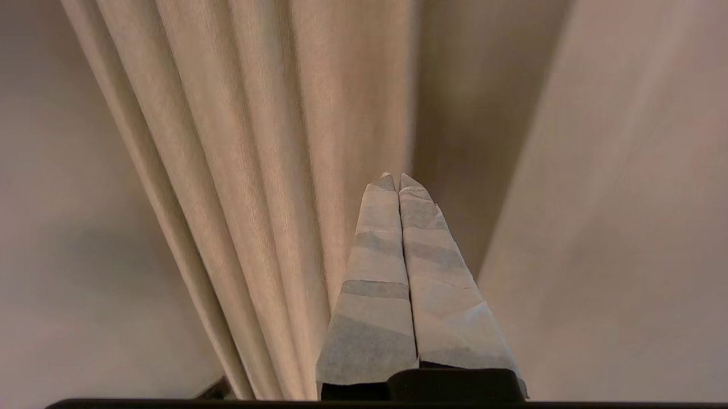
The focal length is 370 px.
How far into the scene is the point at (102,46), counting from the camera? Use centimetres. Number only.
35.1
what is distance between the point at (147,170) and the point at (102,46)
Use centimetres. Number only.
15.4
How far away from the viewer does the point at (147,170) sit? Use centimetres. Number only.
45.8
